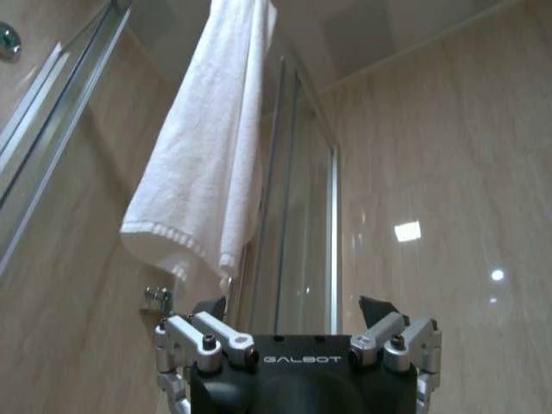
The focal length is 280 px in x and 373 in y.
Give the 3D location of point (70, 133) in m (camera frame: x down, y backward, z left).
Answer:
(-0.148, -0.712, 0.530)

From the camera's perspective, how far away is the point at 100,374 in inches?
43.52

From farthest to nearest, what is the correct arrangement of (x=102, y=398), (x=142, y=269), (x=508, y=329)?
(x=142, y=269) > (x=102, y=398) > (x=508, y=329)

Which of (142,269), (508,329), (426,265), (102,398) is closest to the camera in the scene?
(508,329)

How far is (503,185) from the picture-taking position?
0.910m

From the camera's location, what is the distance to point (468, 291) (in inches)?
33.20

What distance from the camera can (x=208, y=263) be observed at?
489 millimetres

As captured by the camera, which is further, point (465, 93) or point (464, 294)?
point (465, 93)

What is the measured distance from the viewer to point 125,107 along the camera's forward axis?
1.364 meters

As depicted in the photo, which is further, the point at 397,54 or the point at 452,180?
the point at 397,54

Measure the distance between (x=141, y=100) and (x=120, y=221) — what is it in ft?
1.668

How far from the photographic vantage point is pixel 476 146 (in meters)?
1.004

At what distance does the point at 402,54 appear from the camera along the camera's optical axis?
135.4 cm

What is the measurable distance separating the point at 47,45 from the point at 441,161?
156.8 cm

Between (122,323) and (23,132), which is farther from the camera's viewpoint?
(122,323)

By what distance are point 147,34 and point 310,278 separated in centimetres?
123.9

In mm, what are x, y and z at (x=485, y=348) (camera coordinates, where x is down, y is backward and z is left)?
(288, -770, -577)

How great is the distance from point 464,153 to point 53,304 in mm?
1547

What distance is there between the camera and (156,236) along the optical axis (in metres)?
0.457

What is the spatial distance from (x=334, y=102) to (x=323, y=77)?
0.118m

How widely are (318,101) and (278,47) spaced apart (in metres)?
0.245

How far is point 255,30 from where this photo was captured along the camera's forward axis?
0.778m

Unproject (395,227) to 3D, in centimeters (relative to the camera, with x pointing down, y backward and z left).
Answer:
(4.6, -104.0, -43.9)
